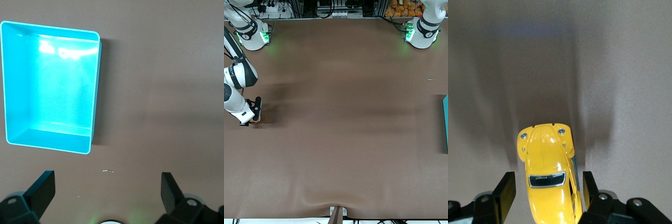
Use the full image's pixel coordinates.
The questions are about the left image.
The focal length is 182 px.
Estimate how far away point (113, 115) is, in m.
0.58
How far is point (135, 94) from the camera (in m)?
0.56
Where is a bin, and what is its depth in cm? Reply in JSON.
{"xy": [48, 89], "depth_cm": 56.3}
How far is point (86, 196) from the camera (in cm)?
66.7
